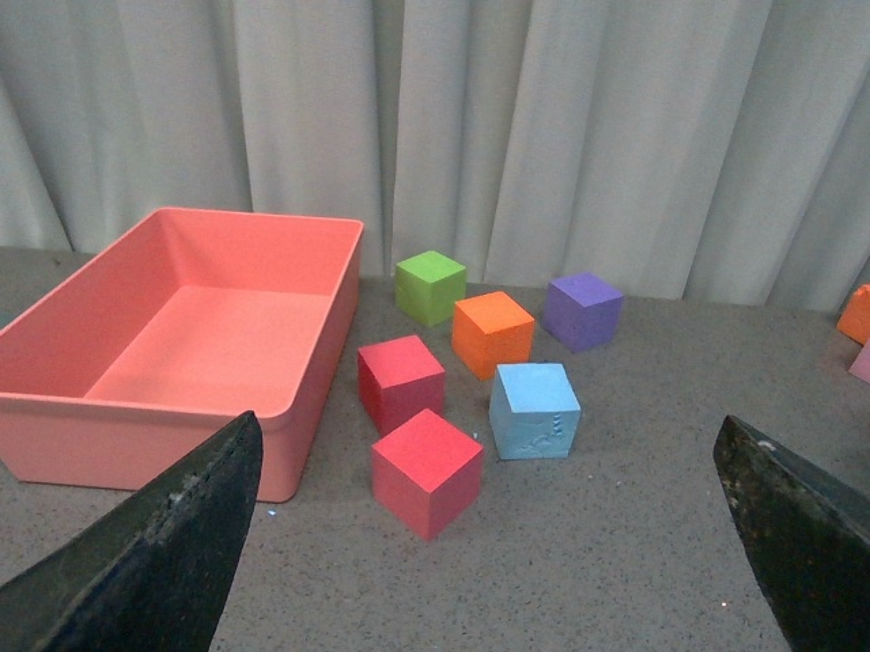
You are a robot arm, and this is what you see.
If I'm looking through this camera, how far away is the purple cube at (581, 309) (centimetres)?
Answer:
57.2 centimetres.
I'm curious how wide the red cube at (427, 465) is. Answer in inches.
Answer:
3.1 inches.
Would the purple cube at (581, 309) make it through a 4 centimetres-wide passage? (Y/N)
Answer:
N.
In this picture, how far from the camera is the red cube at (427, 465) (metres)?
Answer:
0.377 metres.
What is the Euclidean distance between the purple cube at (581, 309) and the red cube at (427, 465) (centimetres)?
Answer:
27.8 centimetres.
